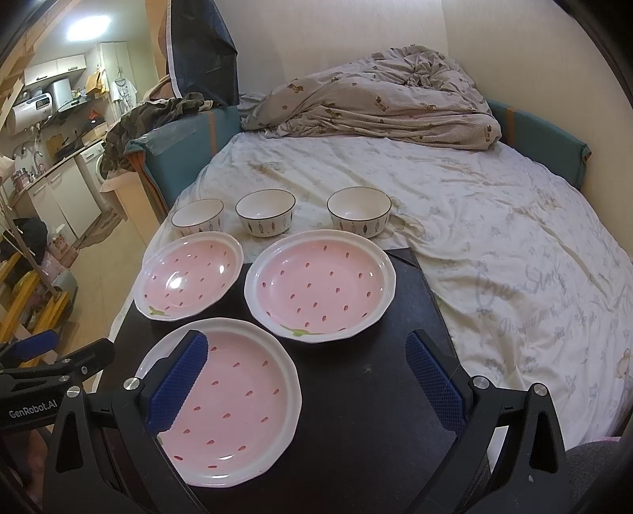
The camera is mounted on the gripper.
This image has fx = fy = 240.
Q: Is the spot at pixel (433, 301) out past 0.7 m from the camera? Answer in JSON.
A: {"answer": false}
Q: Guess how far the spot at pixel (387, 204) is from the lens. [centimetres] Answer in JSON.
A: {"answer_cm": 40.4}
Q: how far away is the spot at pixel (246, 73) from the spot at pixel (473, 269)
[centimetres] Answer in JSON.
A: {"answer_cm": 167.8}
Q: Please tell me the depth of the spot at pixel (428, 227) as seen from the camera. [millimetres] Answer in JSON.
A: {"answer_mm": 398}
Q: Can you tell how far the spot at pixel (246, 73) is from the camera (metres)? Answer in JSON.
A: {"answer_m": 1.205}
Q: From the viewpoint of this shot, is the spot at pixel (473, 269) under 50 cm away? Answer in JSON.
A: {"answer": true}
